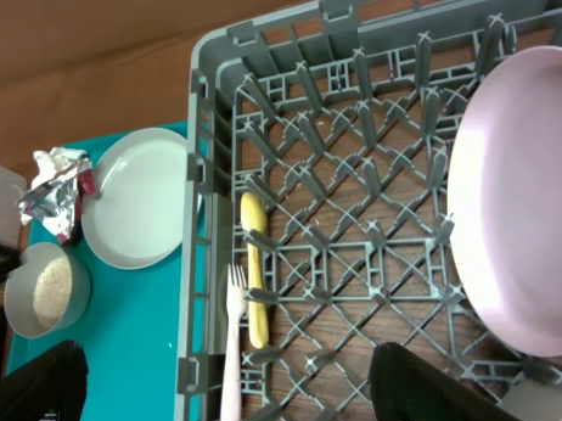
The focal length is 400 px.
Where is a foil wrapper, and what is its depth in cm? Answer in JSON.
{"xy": [51, 202], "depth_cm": 53.3}
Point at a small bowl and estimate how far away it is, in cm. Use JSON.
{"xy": [43, 253], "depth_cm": 53.4}
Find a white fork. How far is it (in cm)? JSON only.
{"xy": [232, 357], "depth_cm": 38.8}
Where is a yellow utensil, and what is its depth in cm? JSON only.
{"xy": [253, 214], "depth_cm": 41.2}
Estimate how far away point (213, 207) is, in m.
0.408
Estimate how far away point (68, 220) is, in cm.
52.7
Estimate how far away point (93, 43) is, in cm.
61.2
